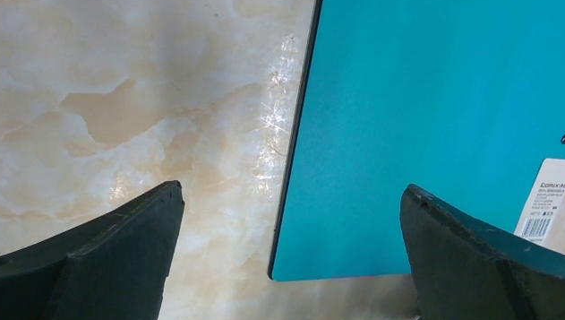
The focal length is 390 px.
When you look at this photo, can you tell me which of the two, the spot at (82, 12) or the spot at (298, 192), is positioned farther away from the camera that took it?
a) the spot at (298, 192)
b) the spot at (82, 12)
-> a)
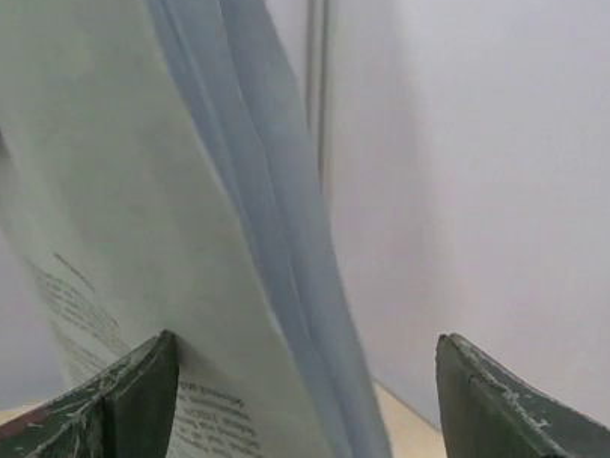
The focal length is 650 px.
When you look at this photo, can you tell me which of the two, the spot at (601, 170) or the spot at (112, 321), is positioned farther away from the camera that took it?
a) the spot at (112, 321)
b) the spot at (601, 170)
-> b)
